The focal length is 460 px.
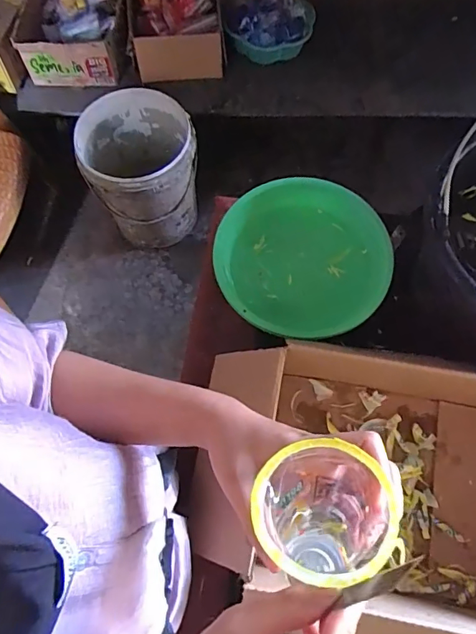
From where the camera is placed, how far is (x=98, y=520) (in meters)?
0.261

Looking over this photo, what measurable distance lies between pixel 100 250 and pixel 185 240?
0.880 ft

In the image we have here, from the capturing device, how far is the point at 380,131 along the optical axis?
139.5 centimetres

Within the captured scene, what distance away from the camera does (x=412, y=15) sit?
48.59 inches

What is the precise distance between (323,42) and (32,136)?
2.905 ft

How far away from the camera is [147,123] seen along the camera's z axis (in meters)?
1.310

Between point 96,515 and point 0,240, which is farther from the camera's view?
point 0,240

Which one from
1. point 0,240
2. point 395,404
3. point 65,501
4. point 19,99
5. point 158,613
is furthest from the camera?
point 19,99

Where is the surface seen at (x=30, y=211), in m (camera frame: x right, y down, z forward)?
(-0.641, -0.326, 1.408)

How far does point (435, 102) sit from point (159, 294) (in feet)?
3.241

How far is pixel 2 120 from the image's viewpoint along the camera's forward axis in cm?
126.1

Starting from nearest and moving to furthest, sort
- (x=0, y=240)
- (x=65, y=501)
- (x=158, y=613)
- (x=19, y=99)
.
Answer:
1. (x=65, y=501)
2. (x=158, y=613)
3. (x=0, y=240)
4. (x=19, y=99)

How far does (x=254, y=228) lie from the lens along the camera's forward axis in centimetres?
65.7

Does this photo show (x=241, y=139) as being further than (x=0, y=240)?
Yes

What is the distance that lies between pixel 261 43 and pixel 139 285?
0.790 meters

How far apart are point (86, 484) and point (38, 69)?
52.27 inches

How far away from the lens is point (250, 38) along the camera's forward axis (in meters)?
1.288

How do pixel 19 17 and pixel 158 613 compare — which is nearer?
pixel 158 613

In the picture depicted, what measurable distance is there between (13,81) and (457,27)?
1212 millimetres

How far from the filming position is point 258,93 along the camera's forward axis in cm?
133.0

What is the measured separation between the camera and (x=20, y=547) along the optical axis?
202 millimetres

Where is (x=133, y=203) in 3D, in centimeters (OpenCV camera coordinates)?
(-28.1, -30.2, 122.0)

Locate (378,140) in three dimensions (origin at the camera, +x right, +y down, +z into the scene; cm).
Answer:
(43.6, -54.8, 141.5)
